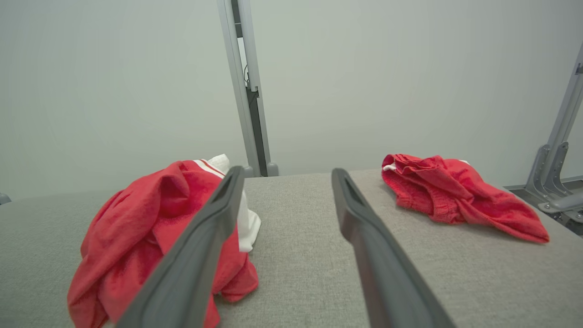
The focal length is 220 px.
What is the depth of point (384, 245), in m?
0.067
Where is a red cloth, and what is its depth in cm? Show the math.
Location: (438, 185)
Edge pixels: (461, 223), (472, 168)
Span in the image = sqrt((472 - 461)^2 + (223 - 168)^2) = 56 px
Actual span: about 6.9 cm
Depth = focal length * actual span / span in the image = 220 * 6.9 / 56 = 27.1 cm
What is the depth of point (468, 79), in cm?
64.1
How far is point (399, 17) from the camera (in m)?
0.577
